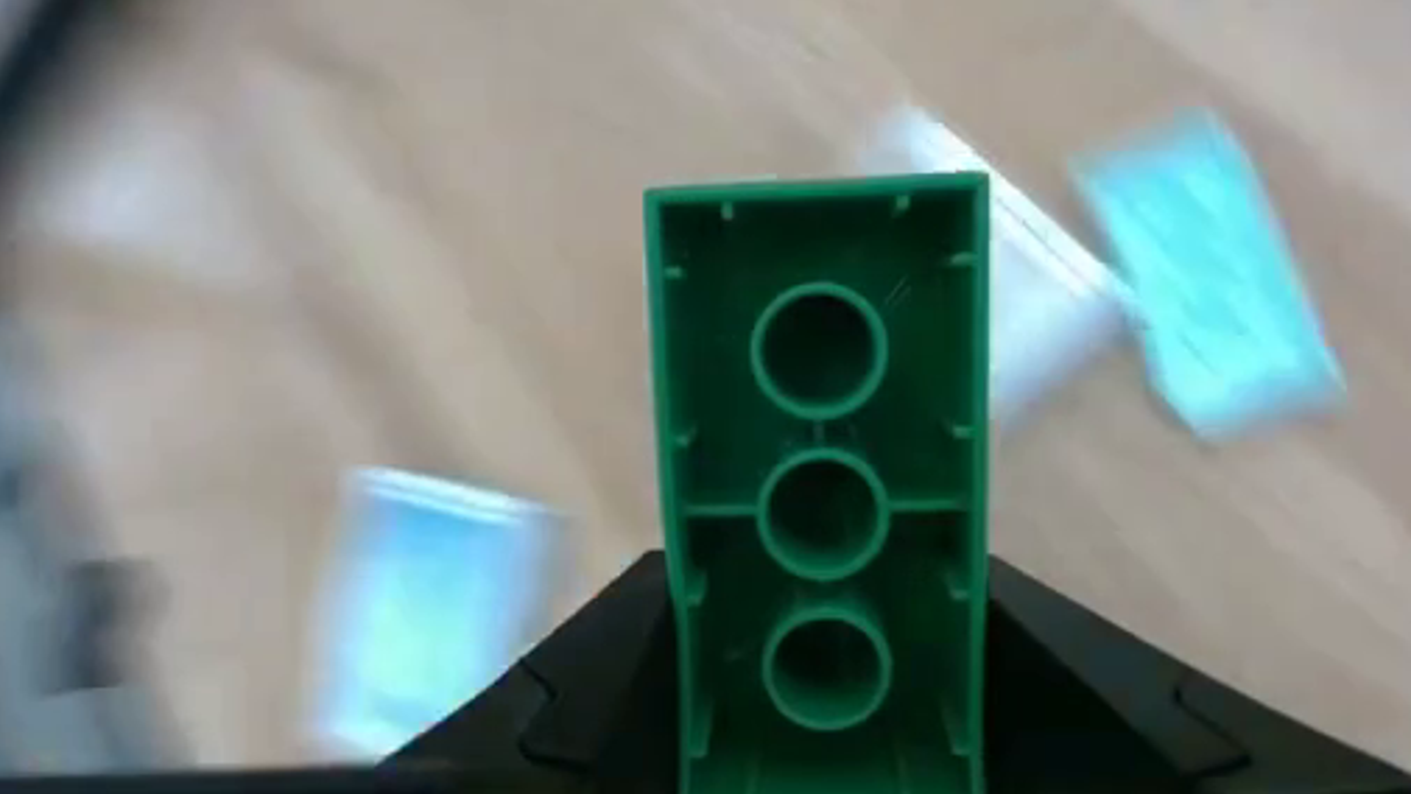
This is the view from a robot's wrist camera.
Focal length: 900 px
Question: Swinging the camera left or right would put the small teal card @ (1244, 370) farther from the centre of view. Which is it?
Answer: left

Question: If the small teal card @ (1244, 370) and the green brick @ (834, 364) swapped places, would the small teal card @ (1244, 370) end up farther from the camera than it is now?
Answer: no

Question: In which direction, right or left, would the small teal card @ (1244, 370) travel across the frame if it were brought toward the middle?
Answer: left

